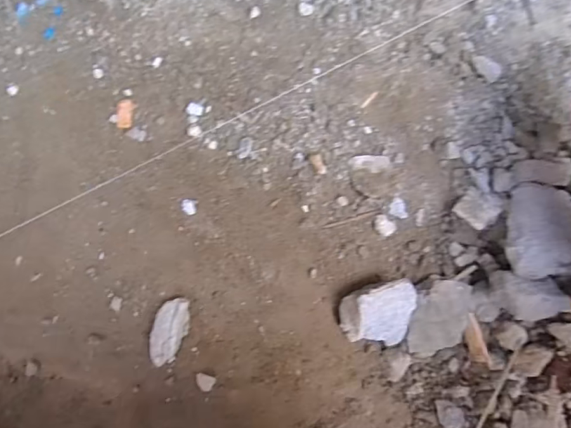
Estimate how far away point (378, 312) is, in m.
0.394
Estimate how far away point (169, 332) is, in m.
0.406
